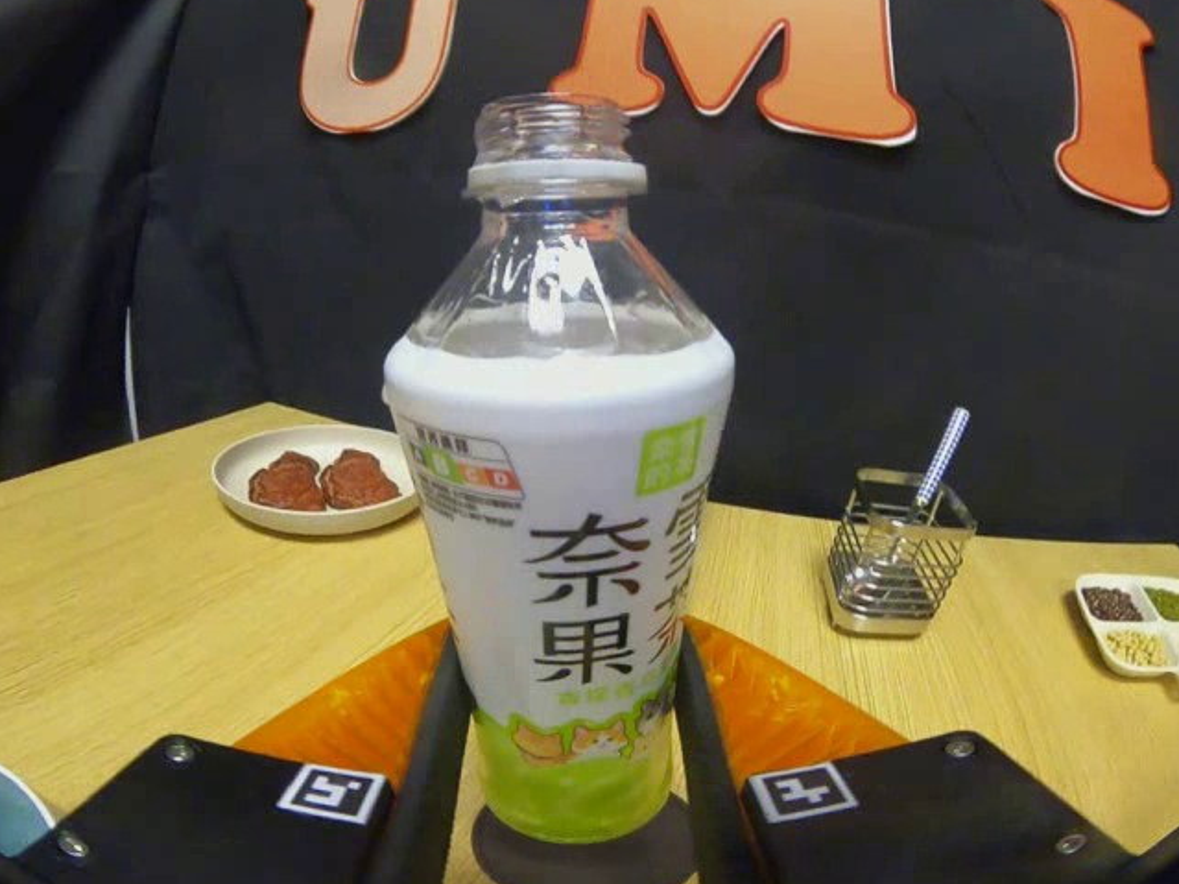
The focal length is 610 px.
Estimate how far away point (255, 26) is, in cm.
65.8
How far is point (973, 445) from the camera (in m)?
0.454
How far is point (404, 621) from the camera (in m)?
0.308
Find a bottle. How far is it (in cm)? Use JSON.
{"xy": [563, 358], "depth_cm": 7.8}
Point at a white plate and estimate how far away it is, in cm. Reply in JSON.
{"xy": [316, 442], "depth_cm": 53.2}
